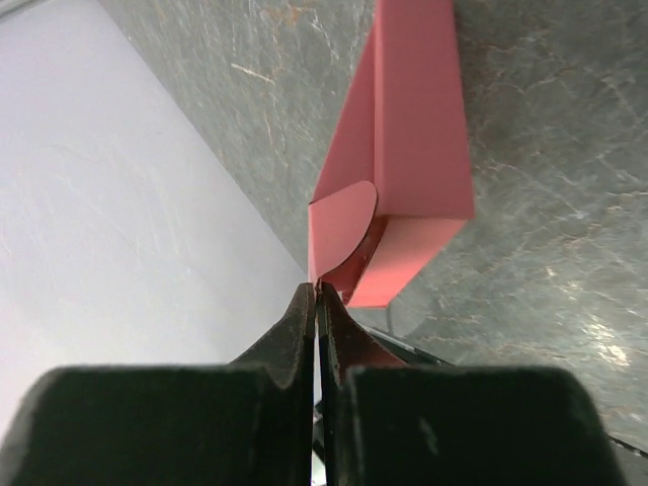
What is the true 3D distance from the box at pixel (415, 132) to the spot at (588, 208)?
around 7.2cm
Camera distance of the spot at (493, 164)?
around 16.4cm
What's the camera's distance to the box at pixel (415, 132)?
around 12.2cm
